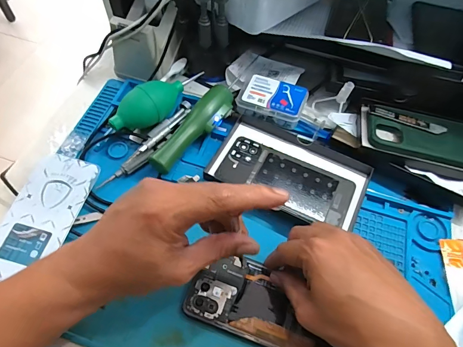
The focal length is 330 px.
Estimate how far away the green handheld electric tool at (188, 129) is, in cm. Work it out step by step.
Opposite edges: (154, 167), (231, 90)
Actual span across the line of sight: about 13.8 cm
Apparent span = sqrt((231 - 154)^2 + (167 - 90)^2) = 109 px
Depth = focal length * actual span / apparent span = 330 * 13.8 / 109 = 41.8 cm
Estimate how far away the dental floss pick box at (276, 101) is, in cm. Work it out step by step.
Opposite edges: (240, 90), (302, 110)
Actual span across the line of sight: about 8.7 cm
Apparent span = sqrt((302 - 240)^2 + (110 - 90)^2) = 65 px
Depth = focal length * actual span / apparent span = 330 * 8.7 / 65 = 44.2 cm
